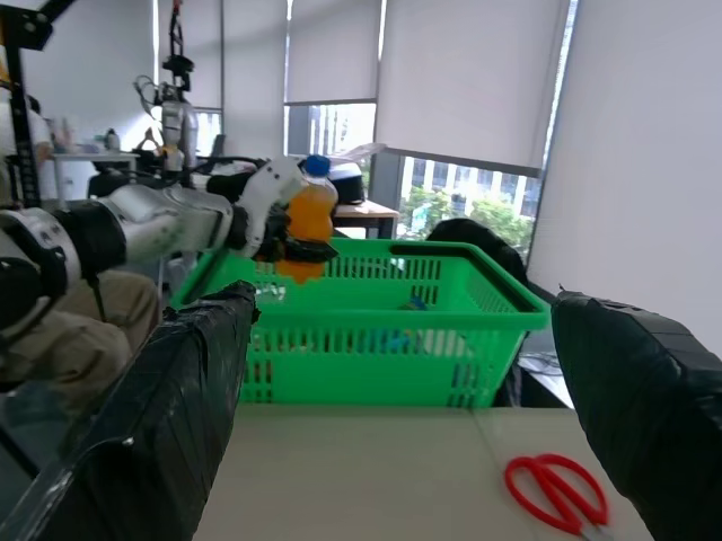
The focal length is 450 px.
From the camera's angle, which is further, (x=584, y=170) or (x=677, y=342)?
(x=584, y=170)

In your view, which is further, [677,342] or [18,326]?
[18,326]

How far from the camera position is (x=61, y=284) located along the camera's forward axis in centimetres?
32.0

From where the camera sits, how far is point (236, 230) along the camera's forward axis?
0.431 metres

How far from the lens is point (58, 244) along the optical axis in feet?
1.045

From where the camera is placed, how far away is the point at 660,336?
7.1 cm

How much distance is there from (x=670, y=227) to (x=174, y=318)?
89.5 centimetres

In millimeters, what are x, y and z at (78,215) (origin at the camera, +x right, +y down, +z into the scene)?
(-212, -41, 338)

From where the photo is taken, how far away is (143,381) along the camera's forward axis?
0.061 m

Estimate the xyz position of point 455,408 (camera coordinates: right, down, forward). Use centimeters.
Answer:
(11.3, 15.7, 50.3)

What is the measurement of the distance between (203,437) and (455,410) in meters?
0.470

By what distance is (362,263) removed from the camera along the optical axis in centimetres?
71.3

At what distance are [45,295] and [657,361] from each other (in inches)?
14.31

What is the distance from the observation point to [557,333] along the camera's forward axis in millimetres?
99

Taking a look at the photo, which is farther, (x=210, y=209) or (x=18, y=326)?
(x=210, y=209)

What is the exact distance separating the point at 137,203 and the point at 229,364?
333 millimetres

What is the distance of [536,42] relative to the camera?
1186 mm

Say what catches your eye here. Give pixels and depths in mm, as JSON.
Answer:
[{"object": "green basket", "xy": [396, 294], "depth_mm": 725}, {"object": "small orange drink bottle", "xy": [304, 220], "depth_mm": 482}]
